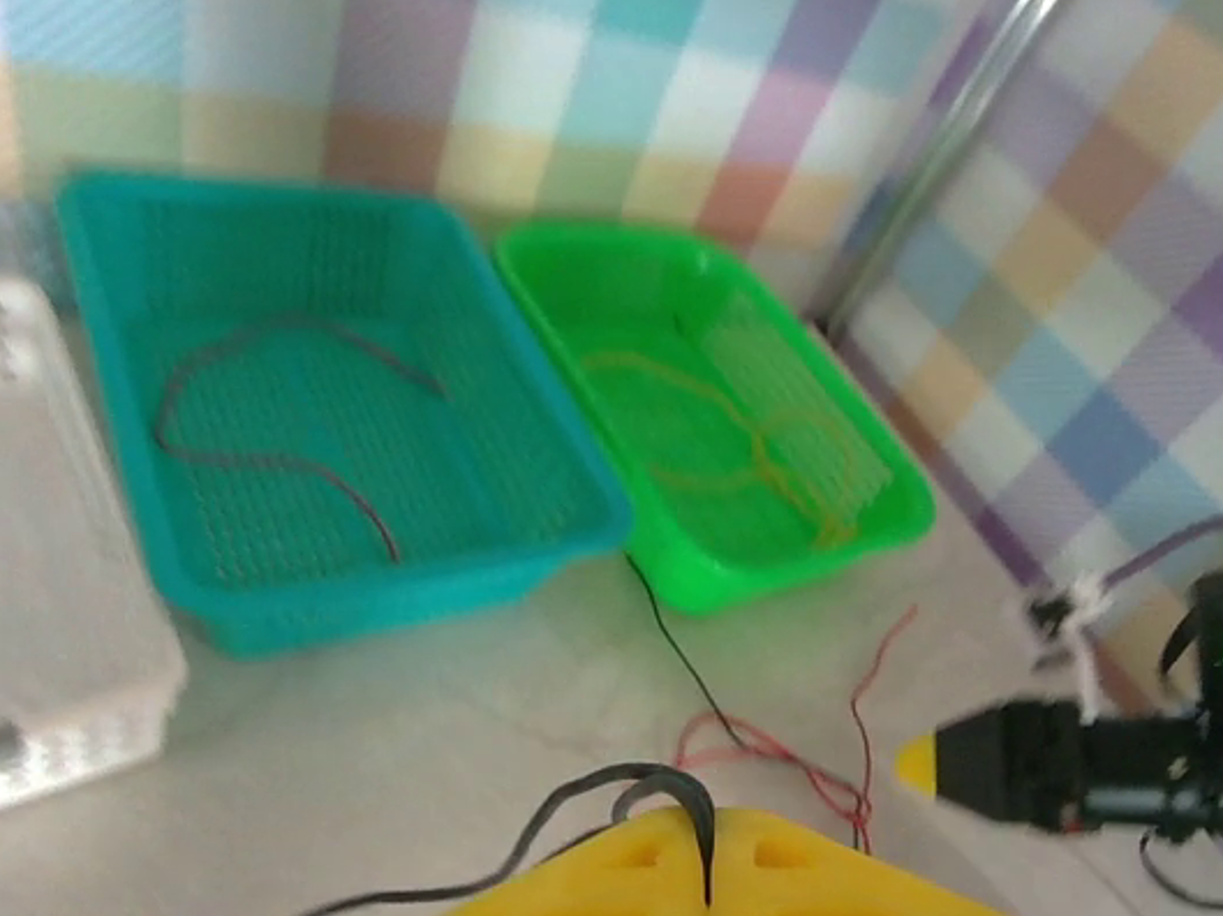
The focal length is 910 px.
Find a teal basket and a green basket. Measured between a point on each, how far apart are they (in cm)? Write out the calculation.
Teal basket: at (491, 484), depth ≈ 64.8 cm
Green basket: at (768, 477), depth ≈ 80.4 cm
Gap in the image plane ≈ 21.0 cm
Depth gap = 80.4 - 64.8 = 15.6 cm
Straight-line distance = sqrt(gap in the image plane^2 + depth gap^2) = sqrt(21.0^2 + 15.6^2) = 26.2 cm
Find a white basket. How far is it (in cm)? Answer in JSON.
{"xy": [79, 665], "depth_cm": 46.4}
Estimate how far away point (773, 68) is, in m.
0.775
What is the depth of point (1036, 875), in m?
0.642
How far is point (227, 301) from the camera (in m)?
0.658
